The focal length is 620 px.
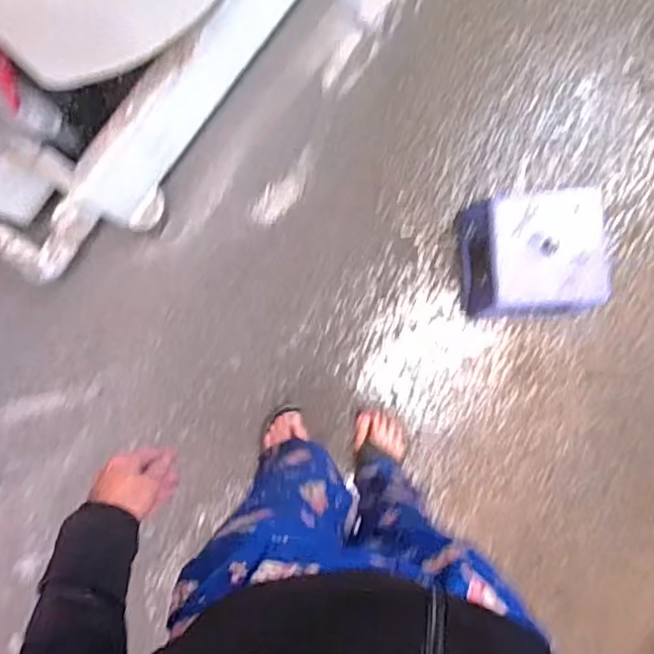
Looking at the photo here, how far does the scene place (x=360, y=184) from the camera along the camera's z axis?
140.2cm

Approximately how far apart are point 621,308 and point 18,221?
4.216 ft

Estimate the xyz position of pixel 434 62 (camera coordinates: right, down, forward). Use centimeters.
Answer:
(24.1, -59.3, 140.2)

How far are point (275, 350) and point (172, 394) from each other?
24.9 centimetres

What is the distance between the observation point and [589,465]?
4.511 feet

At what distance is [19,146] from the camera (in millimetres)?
1038

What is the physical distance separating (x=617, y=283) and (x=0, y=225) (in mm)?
1316

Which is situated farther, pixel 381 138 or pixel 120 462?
pixel 381 138

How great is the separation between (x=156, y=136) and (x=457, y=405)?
2.744 ft

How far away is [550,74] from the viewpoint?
137.7 centimetres

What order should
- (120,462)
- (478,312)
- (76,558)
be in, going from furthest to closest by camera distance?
(478,312) → (120,462) → (76,558)

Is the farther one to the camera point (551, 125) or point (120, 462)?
point (551, 125)

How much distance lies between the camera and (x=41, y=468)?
1422 millimetres

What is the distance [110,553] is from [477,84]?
123.6 centimetres

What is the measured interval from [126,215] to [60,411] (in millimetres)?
487

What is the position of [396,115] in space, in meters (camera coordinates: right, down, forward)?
(0.157, -0.474, 1.401)

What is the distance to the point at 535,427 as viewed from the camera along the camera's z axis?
1372 mm

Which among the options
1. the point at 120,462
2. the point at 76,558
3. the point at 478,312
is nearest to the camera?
the point at 76,558

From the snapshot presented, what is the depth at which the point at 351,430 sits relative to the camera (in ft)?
4.499

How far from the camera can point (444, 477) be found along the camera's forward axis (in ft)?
4.448

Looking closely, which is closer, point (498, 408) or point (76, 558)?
point (76, 558)

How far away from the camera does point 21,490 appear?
4.613 ft

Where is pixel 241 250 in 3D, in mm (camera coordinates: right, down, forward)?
(-194, -174, 1412)
